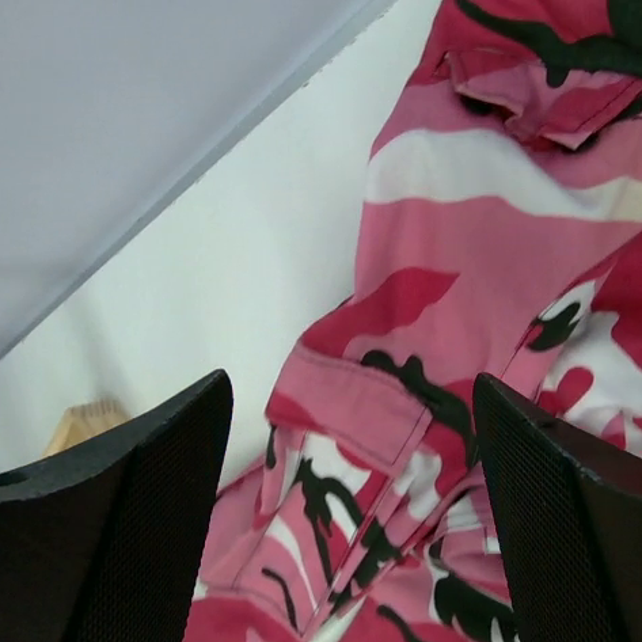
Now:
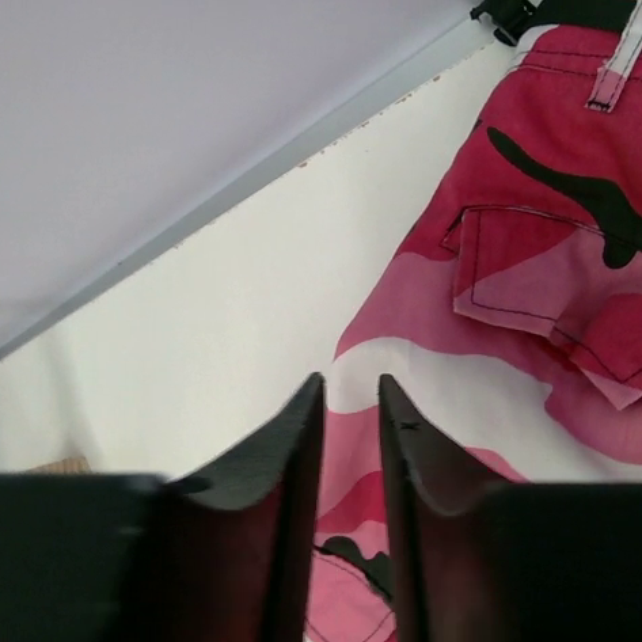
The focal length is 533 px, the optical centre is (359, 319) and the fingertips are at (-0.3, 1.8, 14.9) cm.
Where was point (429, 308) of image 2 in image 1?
[435, 109]
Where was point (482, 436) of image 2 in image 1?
[487, 186]
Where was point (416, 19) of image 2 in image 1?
out of view
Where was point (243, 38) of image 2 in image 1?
out of view
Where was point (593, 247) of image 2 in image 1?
[539, 76]
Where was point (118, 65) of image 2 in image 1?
out of view
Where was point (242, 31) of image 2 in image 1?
out of view
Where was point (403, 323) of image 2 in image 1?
[418, 121]
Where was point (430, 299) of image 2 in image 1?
[434, 104]
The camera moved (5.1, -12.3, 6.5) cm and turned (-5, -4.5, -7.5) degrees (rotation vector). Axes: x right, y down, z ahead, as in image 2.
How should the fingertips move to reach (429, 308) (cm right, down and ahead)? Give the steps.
Match in image 1: (435, 109)
Lens distortion: small
Without the rotation = (435, 109) rotated by (5, 4.5, 7.5) degrees = (514, 65)
Shift in y = 65 - 308 = -243 px
Pixels from centre = 65 - 319 = -254 px
Depth = (focal length · move down - pixels from centre · move ahead) / shift = (533 · (-12.3) - (-254) · 6.5) / (-243) = (-6555.9 - (-1651)) / (-243) = -4904.9 / (-243) = 20.2 cm
Right of the camera = (x - centre x) · depth / focal length = (429 - 359) · 20.2 / 533 = 2.7 cm
Down from the camera = (y - centre y) · depth / focal length = (308 - 319) · 20.2 / 533 = -0.4 cm
Offset = (right, down, depth) - fingertips = (2.7, -0.4, 20.2) - (-0.3, 1.8, 14.9) = (3.0, -2.2, 5.3) cm
Would the fingertips close on that exact spot? no
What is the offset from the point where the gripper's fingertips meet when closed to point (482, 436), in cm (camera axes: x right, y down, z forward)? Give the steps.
Match in image 1: (487, 186)
Lens distortion: small
Without the rotation = (487, 186) rotated by (5, 4.5, 7.5) degrees = (556, 153)
Shift in y = 153 - 436 = -283 px
Pixels from centre = 153 - 319 = -166 px
Depth = (focal length · move down - pixels from centre · move ahead) / shift = (533 · (-12.3) - (-166) · 6.5) / (-283) = (-6555.9 - (-1079)) / (-283) = -5476.9 / (-283) = 19.4 cm
Right of the camera = (x - centre x) · depth / focal length = (482 - 359) · 19.4 / 533 = 4.5 cm
Down from the camera = (y - centre y) · depth / focal length = (436 - 319) · 19.4 / 533 = 4.3 cm
Offset = (right, down, depth) - fingertips = (4.5, 4.3, 19.4) - (-0.3, 1.8, 14.9) = (4.8, 2.5, 4.5) cm
Would the fingertips close on that exact spot? no
